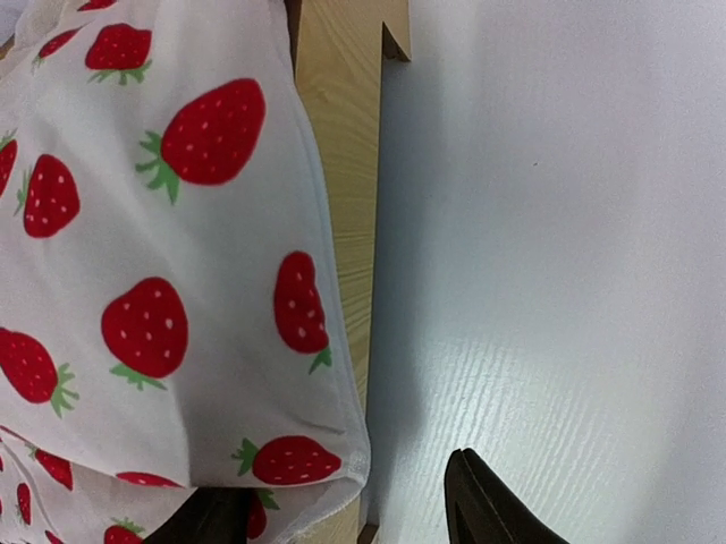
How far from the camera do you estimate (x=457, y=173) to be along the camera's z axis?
17.5 centimetres

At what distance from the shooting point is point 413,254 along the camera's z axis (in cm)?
18.7

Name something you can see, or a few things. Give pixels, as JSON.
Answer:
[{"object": "footboard", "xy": [342, 170]}]

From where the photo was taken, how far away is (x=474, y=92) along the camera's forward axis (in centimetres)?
16.7

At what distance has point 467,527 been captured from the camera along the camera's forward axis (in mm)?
79

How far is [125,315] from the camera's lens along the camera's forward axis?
65 mm

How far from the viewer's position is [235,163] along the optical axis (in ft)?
0.227

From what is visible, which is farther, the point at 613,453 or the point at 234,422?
the point at 613,453

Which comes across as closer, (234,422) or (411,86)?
(234,422)

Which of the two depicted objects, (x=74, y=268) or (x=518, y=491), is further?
(x=518, y=491)

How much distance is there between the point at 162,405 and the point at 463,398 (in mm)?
153

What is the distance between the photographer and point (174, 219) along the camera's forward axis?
0.067m

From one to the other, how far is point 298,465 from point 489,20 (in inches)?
7.99

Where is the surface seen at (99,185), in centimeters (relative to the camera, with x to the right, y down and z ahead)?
(-4.9, -1.7, 6.3)

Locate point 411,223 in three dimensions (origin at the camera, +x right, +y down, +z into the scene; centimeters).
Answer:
(2.7, -2.4, 18.5)

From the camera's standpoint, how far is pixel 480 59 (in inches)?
6.46

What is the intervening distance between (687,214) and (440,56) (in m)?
0.144

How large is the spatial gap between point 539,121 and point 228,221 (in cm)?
15.3
